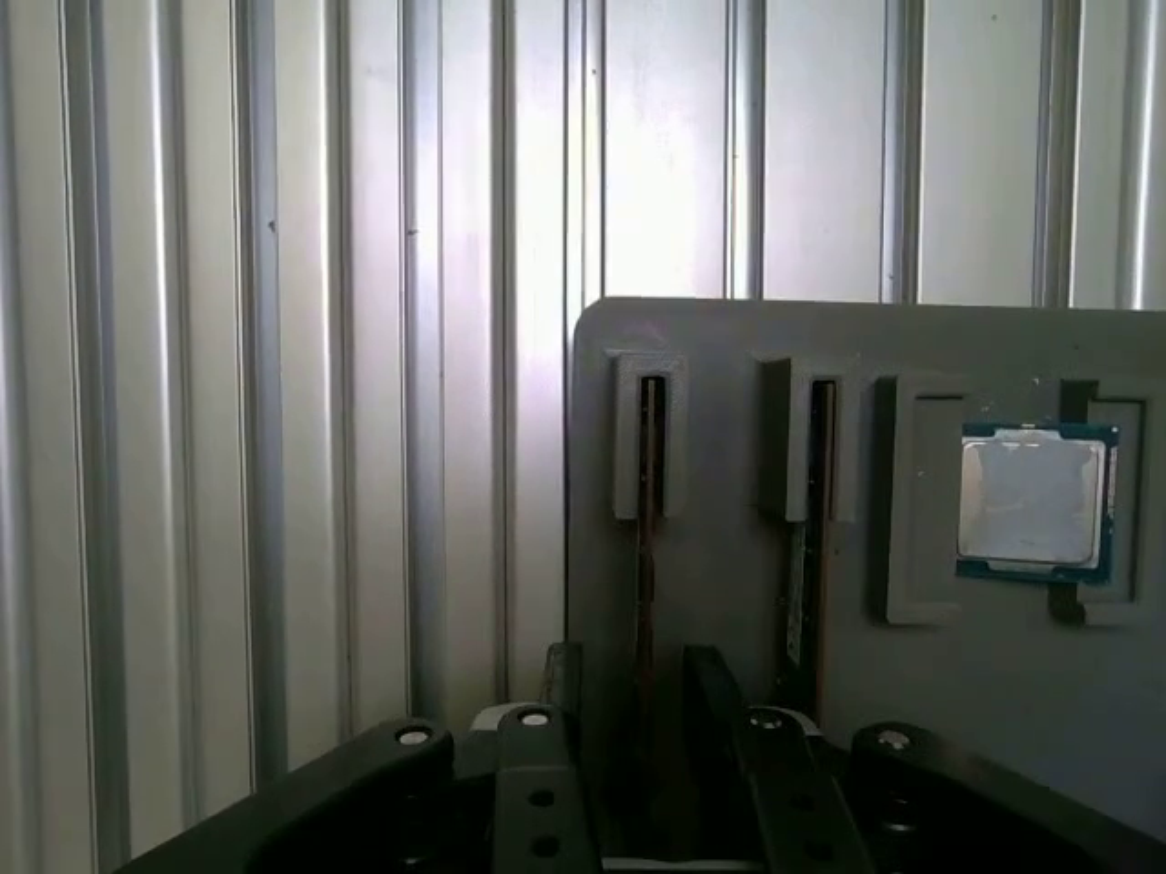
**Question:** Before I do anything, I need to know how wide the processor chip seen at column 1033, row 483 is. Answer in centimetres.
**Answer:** Roughly 3.3 cm

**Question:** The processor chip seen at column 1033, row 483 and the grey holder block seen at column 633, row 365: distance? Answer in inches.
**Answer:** Roughly 3.9 in

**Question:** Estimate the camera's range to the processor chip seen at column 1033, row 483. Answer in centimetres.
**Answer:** Roughly 16.5 cm

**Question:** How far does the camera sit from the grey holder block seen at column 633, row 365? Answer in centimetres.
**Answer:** Roughly 15.1 cm

